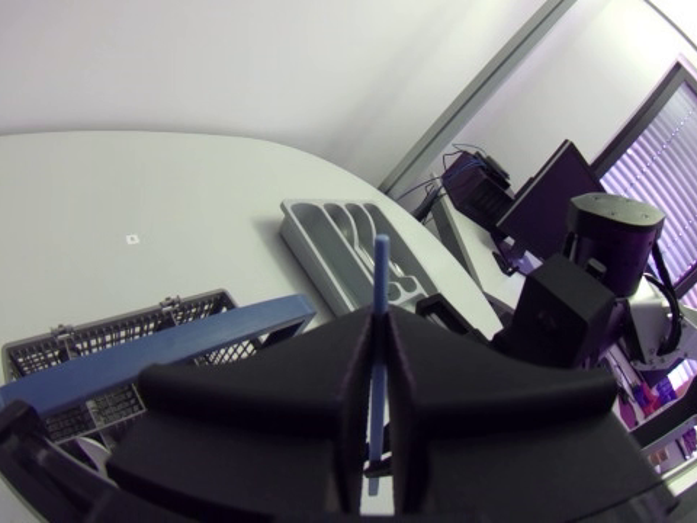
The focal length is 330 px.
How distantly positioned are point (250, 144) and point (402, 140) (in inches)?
29.20

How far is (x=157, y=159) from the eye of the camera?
0.499 meters

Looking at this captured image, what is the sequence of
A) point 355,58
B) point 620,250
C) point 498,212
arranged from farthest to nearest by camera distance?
point 498,212
point 355,58
point 620,250

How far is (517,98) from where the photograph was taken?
1686 millimetres

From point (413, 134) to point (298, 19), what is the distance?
82.3 centimetres

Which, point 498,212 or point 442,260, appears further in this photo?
point 498,212

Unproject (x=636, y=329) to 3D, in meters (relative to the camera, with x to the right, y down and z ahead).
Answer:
(0.198, 0.053, 0.161)

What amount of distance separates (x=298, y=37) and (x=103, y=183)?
0.489 m

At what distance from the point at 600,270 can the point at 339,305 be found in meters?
0.394

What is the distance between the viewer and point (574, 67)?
1436 millimetres

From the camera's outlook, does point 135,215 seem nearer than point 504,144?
Yes

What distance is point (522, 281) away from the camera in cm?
125.5

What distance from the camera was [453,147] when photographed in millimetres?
1438

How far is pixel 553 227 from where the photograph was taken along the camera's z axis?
46.29 inches

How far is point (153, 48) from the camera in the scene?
1.335 ft

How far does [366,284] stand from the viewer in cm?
55.7

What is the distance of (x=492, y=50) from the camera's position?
1043mm

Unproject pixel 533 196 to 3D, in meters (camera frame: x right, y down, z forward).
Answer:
(0.690, -0.235, 1.076)

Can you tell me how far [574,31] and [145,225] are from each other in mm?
2359

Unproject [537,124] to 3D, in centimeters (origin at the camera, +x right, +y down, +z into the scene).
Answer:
(118.0, -85.3, 168.7)

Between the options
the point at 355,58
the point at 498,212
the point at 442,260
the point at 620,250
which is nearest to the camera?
the point at 620,250

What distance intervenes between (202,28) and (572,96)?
81.73 inches
